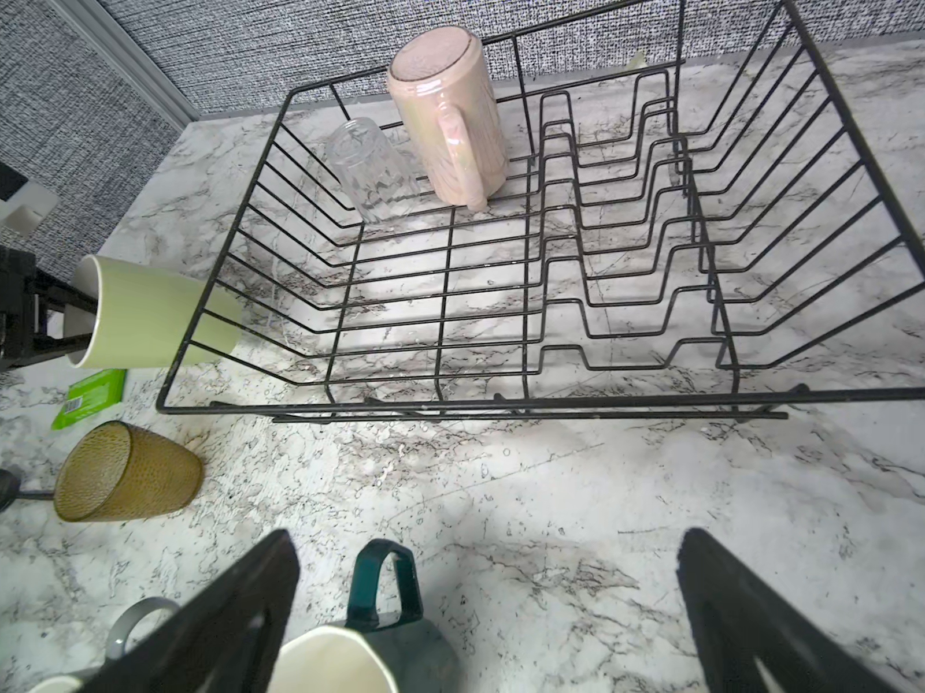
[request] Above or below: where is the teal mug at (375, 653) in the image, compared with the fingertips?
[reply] In the image, the teal mug at (375, 653) is below the fingertips.
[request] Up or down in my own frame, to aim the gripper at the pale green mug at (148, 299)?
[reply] In the tool frame, pointing straight at the pale green mug at (148, 299) requires the gripper to move down.
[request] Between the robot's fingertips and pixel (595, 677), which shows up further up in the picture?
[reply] The robot's fingertips are further up in the picture.
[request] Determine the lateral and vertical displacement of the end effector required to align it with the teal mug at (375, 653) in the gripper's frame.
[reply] For the TCP to aim directly at the teal mug at (375, 653), the required in-plane correction is 1.9 inches to the left and 4.4 inches down.
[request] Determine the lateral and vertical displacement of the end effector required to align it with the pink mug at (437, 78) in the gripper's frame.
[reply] For the TCP to aim directly at the pink mug at (437, 78), the required in-plane correction is 1.3 inches to the left and 4.6 inches up.
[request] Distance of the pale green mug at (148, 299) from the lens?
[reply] The pale green mug at (148, 299) is at a depth of 12.1 inches.
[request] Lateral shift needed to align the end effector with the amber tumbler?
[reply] The TCP must translate sideways to align with the amber tumbler, by 10.9 inches to the left.
